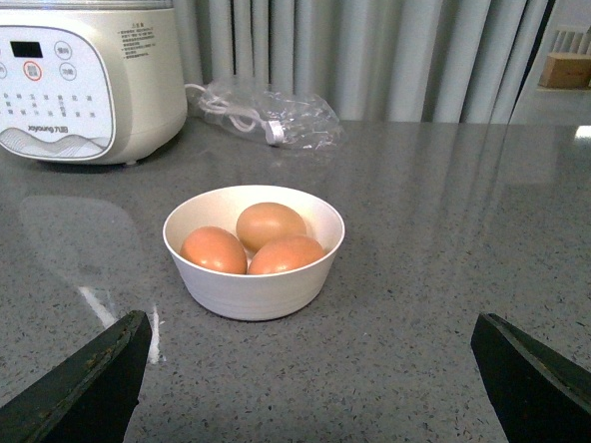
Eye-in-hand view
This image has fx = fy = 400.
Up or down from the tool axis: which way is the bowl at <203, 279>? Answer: Down.
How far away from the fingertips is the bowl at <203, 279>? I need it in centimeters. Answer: About 13.5 centimeters.
